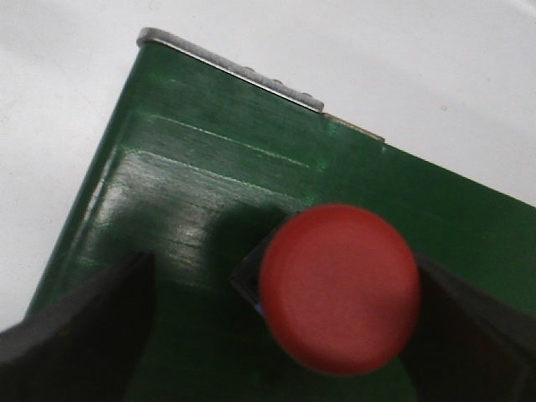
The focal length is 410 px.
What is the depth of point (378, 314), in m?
0.101
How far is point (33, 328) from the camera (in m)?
0.074
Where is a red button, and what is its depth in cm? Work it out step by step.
Location: (341, 284)
Opposite edges: (340, 204), (340, 374)
Apparent span = 374 - 204 = 170 px
True span ≈ 4.0 cm
Distance from the camera = focal length * true span / apparent span = 410 * 4.0 / 170 = 9.6 cm
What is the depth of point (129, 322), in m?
0.104
